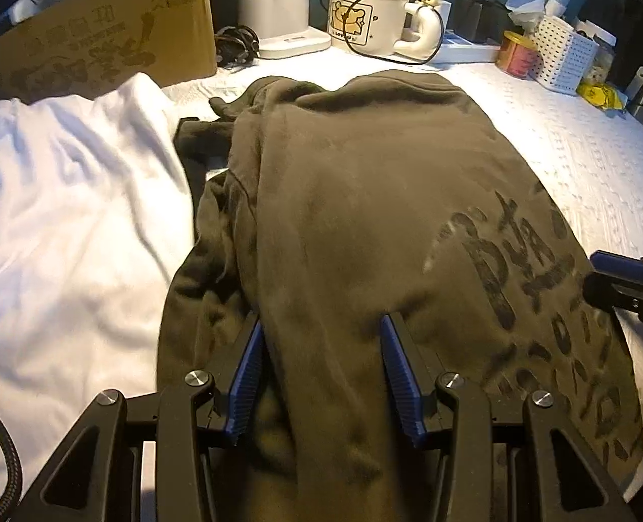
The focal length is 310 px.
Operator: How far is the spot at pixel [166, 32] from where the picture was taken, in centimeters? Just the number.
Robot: 18.5
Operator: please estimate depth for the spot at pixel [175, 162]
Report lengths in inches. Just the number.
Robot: 6.3
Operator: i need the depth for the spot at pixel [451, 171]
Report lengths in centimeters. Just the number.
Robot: 16.7
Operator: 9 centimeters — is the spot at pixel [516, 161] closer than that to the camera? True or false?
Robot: False
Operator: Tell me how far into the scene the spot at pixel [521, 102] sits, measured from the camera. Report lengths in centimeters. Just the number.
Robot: 28.7
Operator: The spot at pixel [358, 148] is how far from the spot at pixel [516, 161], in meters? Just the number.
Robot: 0.122
